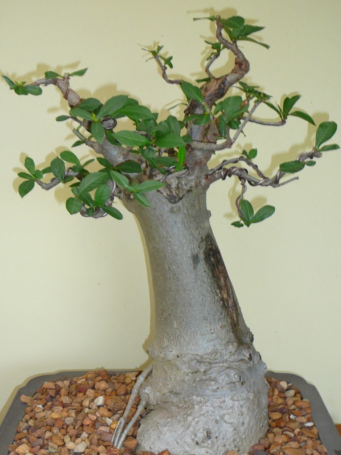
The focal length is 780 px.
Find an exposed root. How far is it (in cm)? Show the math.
Pixel: (139, 410)
Endpoints: (116, 446), (151, 363)
Size in the image = sqrt((151 - 116)^2 + (446 - 363)^2) = 90 px
Actual size: about 10.5 cm
Distance = focal length * actual size / size in the image = 780 * 10.5 / 90 = 91.0 cm
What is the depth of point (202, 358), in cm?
88.6
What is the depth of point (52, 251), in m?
1.14
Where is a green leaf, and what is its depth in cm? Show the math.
Pixel: (131, 138)
Endpoints: (113, 134), (151, 143)
Size in the image = sqrt((151 - 113)^2 + (143 - 134)^2) = 39 px
Actual size: about 3.7 cm
Distance = focal length * actual size / size in the image = 780 * 3.7 / 39 = 74.0 cm
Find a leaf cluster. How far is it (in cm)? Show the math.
Pixel: (251, 214)
Endpoints: (231, 223), (275, 209)
Size in the image = sqrt((275 - 231)^2 + (223 - 209)^2) = 46 px
Actual size: about 4.9 cm
Distance = focal length * actual size / size in the image = 780 * 4.9 / 46 = 83.1 cm
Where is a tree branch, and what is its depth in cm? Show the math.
Pixel: (251, 178)
Endpoints: (206, 176), (321, 156)
Size in the image = sqrt((321 - 206)^2 + (176 - 156)^2) = 117 px
Actual size: about 12.3 cm
Distance = focal length * actual size / size in the image = 780 * 12.3 / 117 = 82.0 cm
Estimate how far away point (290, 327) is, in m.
1.17
